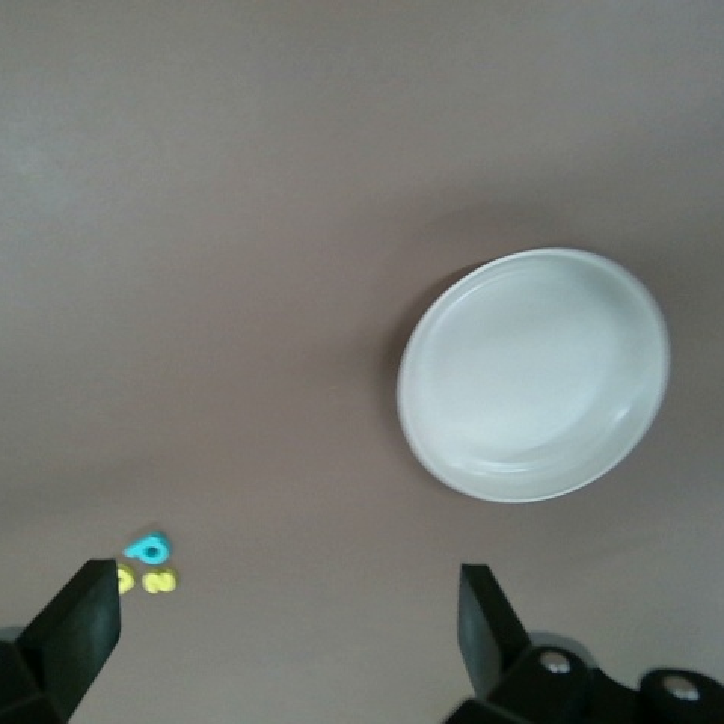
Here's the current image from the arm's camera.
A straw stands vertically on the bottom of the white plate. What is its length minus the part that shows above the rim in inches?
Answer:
0.8
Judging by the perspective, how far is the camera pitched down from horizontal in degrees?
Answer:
70
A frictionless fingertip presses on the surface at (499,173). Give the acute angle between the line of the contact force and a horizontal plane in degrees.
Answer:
90
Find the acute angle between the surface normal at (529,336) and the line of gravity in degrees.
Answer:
0
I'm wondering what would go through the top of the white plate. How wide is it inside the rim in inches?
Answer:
7.4
